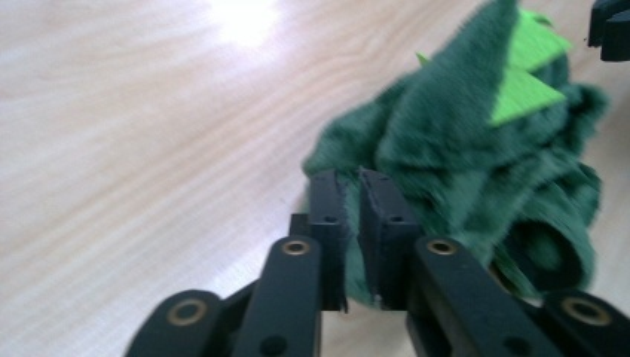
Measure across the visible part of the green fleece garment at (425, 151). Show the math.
Real span ≈ 13.9 cm
Endpoints: (309, 157), (583, 144)
Span in pixels = √((583 - 309)² + (157 - 144)²) = 274 px
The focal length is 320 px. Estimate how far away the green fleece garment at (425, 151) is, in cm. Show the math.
Depth = focal length × real span / span in pixels = 320 × 13.9 / 274 = 16.2 cm
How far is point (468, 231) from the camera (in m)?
0.148
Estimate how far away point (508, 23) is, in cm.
11.8
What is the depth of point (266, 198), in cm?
18.6
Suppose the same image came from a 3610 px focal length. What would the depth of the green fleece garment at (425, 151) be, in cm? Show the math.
Depth = focal length × real span / span in pixels = 3610 × 13.9 / 274 = 183.1 cm
